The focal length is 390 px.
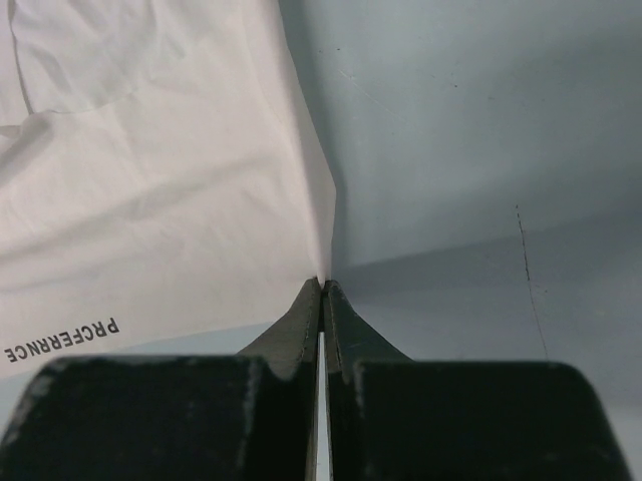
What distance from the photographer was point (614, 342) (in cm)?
13.4

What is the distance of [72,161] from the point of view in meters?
0.166

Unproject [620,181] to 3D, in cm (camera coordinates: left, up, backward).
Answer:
(-9.1, 1.9, -12.0)

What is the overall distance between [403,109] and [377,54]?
0.019 m

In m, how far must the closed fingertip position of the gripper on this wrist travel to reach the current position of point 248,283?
0.033

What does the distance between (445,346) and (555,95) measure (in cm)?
9.3

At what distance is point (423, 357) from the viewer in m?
0.153

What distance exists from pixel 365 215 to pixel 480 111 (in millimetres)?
51

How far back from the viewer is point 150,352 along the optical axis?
18.6 centimetres

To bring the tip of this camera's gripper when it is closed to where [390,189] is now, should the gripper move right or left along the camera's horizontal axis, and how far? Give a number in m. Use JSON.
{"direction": "right", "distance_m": 0.024}

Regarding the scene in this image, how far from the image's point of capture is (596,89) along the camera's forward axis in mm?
115

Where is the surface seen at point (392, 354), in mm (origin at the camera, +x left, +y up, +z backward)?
(-14, -23, -80)

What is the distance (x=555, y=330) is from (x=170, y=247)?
15.3 centimetres

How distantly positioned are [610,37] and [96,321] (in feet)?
0.750

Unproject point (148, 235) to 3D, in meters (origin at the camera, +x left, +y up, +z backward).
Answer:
(0.075, 0.003, -0.167)

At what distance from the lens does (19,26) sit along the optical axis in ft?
0.506

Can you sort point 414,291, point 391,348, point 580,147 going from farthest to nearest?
point 414,291 > point 580,147 > point 391,348

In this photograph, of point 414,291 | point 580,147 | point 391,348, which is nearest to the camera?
point 391,348

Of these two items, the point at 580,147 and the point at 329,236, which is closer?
the point at 580,147

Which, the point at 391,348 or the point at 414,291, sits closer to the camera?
the point at 391,348

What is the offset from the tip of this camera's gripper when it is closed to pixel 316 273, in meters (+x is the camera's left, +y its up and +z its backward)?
(0.002, 0.005, -0.004)

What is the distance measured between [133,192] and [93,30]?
0.062 meters

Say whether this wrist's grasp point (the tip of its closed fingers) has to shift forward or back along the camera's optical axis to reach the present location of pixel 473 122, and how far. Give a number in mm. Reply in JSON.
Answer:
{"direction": "back", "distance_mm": 24}

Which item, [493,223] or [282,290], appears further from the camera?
[282,290]

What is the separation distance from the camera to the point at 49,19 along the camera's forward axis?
0.150 meters

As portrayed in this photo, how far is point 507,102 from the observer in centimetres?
12.2

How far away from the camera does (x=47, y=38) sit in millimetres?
153
